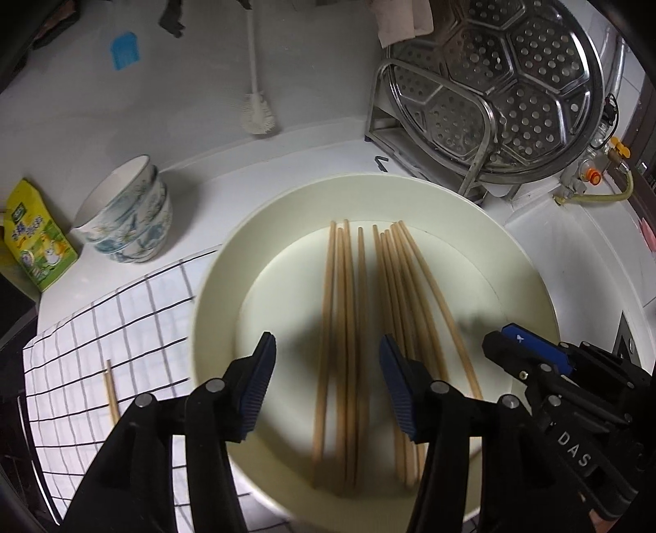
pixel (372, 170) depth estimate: 14 inches
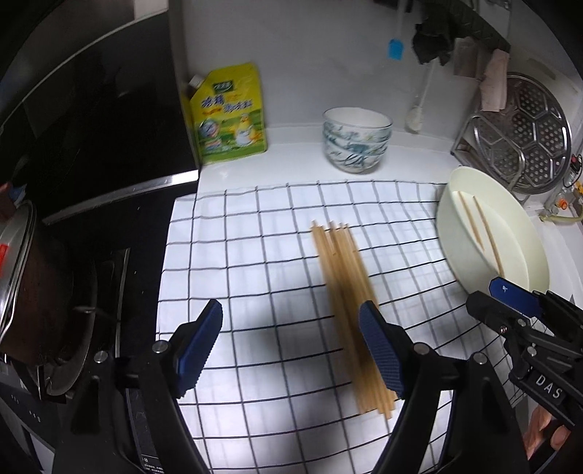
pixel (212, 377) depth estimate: 7 inches
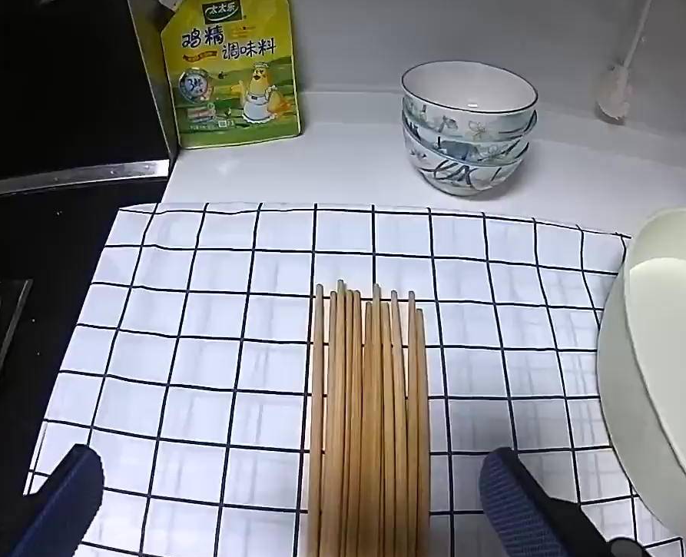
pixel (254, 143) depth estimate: 18 inches
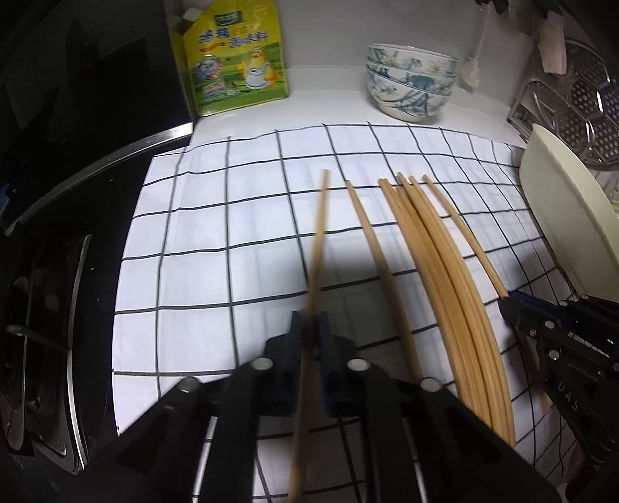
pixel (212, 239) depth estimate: 6 inches
